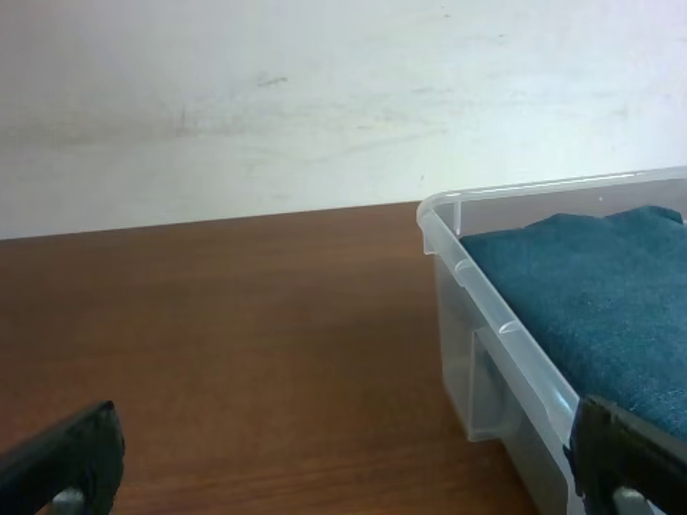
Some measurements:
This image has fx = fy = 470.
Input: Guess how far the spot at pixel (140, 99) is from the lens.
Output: 556 mm.
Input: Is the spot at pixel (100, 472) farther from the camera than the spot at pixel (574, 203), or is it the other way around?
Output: The spot at pixel (574, 203).
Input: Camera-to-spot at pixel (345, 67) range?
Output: 555 mm.
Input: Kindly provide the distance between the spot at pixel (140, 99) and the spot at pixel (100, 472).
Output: 557 mm.
